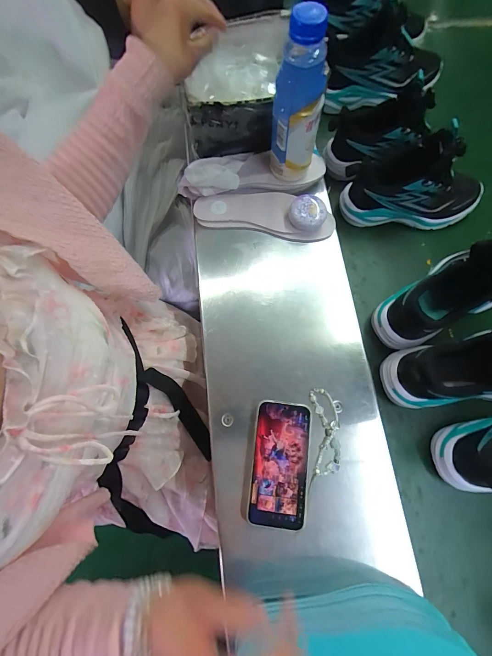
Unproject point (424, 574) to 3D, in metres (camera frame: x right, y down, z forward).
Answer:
(0.225, 0.311, 0.375)

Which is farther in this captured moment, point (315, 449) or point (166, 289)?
point (166, 289)

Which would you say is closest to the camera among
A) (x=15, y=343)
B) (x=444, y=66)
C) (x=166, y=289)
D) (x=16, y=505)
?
(x=15, y=343)

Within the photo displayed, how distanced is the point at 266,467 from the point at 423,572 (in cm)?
23.6

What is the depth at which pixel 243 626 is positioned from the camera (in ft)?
0.679

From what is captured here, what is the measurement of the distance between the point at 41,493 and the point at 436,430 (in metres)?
0.474

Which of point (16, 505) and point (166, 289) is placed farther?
point (166, 289)

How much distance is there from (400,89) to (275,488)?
2.403 feet

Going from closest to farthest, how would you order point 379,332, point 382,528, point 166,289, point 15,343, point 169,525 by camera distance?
point 15,343 → point 382,528 → point 379,332 → point 169,525 → point 166,289

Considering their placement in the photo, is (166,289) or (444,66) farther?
(166,289)

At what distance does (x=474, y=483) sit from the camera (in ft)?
1.207

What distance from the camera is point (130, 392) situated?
0.374 metres

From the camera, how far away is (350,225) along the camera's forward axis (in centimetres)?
52.4

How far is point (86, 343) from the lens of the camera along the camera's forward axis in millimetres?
259

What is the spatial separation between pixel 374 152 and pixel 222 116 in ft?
0.818

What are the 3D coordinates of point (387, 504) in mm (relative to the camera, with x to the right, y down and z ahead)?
(185, 231, 389)

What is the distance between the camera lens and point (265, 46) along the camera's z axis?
485 mm

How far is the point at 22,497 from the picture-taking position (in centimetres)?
21.8

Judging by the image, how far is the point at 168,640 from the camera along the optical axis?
0.743ft

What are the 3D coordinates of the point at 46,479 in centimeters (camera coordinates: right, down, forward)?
(-15.5, 11.8, 23.1)

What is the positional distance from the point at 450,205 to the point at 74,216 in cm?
54.2

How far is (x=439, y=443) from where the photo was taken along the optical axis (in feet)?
1.311

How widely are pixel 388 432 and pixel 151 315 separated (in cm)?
41.1
